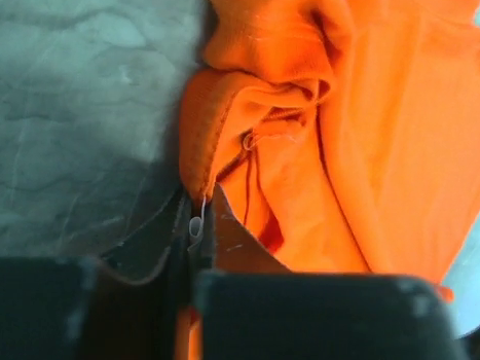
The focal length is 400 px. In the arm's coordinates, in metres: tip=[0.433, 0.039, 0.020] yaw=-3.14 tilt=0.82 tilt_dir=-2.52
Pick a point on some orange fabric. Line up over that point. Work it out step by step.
Orange fabric: at (346, 117)
Where the gripper would land: (192, 184)
Gap right in the image ≈ 0.083 m
Gap up in the image ≈ 0.010 m
Image right, in the arm's axes = (cos(yaw), sin(yaw)) = (cos(-3.14), sin(-3.14)) = (-1.000, -0.002)
Image up, in the arm's axes = (-sin(yaw), cos(yaw)) = (0.002, -1.000)
Move = gap right * image right + gap up * image up = 0.083 * (-1.000, -0.002) + 0.010 * (0.002, -1.000) = (-0.083, -0.010) m
Goal = tip + move = (0.433, 0.039) + (-0.083, -0.010) = (0.350, 0.029) m
Distance to move = sqrt((-0.083)^2 + (-0.010)^2) = 0.084 m
Lined up to begin with (within 0.02 m)? 0.084 >= 0.02, so no
